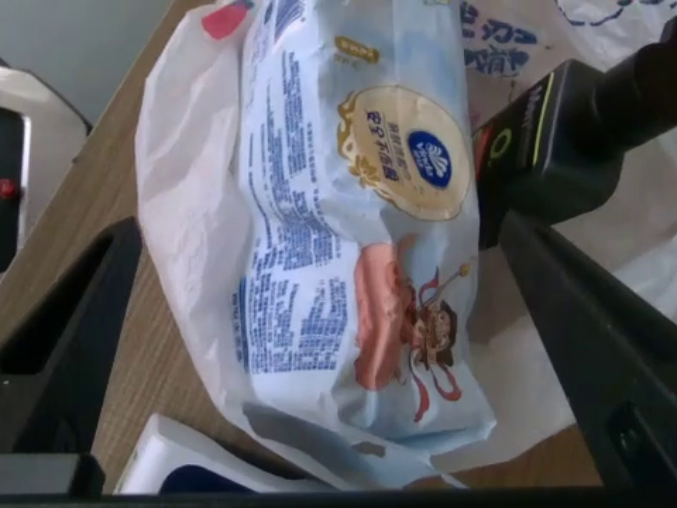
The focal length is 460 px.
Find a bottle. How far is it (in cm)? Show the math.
Pixel: (595, 127)
Opposite edges: (543, 79), (618, 177)
Size in pixels = √((618 − 543)² + (177 − 79)²) = 123 px
Real size ≈ 5.4 cm
Depth = focal length × real size / size in pixels = 460 × 5.4 / 123 = 20.2 cm
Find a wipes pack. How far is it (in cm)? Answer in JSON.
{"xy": [354, 212], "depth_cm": 15.3}
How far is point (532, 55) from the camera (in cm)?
27.9
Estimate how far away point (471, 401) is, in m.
0.160
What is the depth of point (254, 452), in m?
0.229
